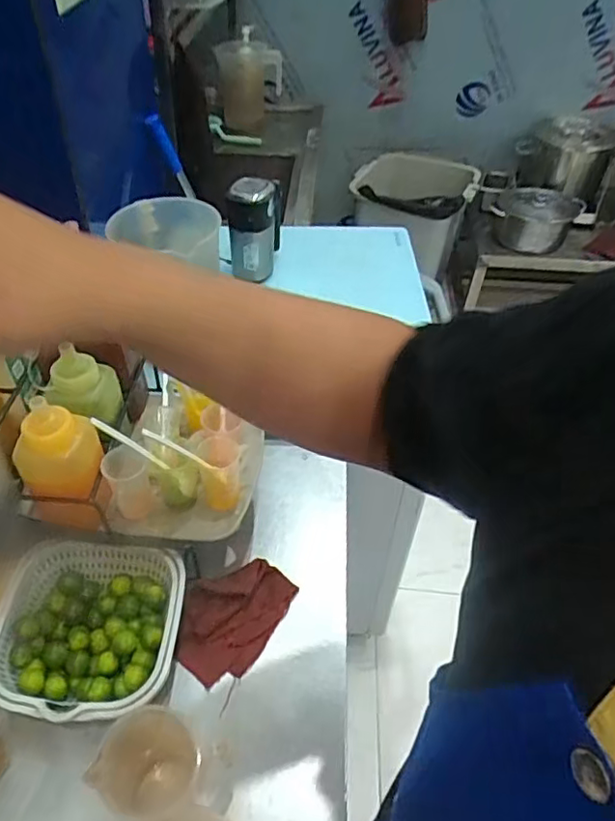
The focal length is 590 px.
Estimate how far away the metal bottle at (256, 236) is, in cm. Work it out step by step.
Edge pixels: (251, 176), (257, 283)
Physical size ≈ 21.2 cm
Apparent size = √((257 − 251)² + (283 − 176)²) = 107 px
Distance = focal length × physical size / apparent size = 590 × 21.2 / 107 = 116.9 cm
